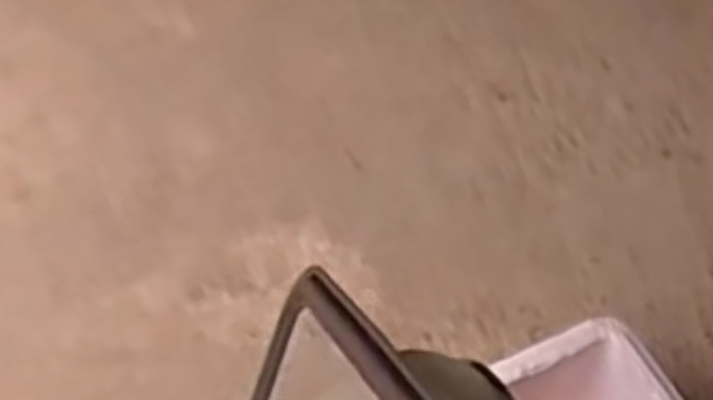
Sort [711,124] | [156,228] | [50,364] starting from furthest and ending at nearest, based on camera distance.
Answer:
[711,124]
[156,228]
[50,364]

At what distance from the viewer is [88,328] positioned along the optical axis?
39.38 inches

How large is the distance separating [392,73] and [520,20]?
0.503ft

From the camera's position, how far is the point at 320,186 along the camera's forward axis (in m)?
1.115

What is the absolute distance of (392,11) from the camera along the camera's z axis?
1.246 m

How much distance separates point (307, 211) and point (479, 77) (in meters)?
0.234

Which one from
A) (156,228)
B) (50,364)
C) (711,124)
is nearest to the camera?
(50,364)

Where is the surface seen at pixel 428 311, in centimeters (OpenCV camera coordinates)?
(6.0, 9.2, 103.4)

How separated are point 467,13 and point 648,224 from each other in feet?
0.950

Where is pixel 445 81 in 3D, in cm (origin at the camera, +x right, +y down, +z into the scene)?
(8.5, -11.3, 120.3)

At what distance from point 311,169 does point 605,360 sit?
365mm

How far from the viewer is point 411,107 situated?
46.48 inches

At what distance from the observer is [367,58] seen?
1209mm

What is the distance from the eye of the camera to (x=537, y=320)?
1.055m

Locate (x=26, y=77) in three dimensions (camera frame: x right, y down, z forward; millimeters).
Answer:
(-301, -112, 1146)

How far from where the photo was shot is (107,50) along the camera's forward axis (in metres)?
1.180

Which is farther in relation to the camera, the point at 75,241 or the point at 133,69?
the point at 133,69

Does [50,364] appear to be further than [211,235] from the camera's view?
No

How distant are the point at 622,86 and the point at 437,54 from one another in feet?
0.595

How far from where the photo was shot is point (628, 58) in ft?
4.044

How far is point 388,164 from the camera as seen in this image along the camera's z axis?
1.136 meters

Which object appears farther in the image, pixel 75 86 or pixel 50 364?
pixel 75 86
